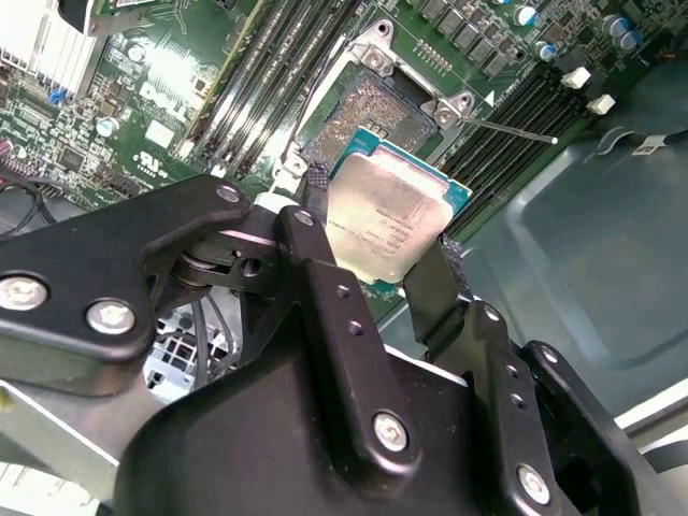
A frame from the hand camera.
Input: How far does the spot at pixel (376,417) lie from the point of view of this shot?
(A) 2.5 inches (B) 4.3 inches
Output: (A)
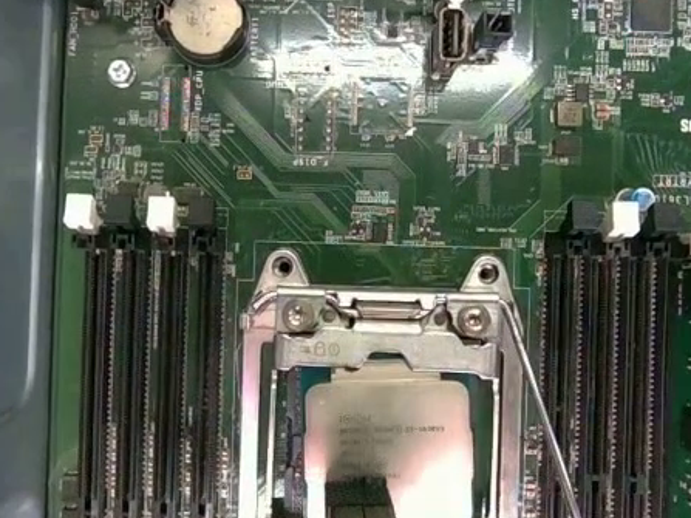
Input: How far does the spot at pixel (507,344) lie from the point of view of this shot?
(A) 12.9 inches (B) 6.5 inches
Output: (B)
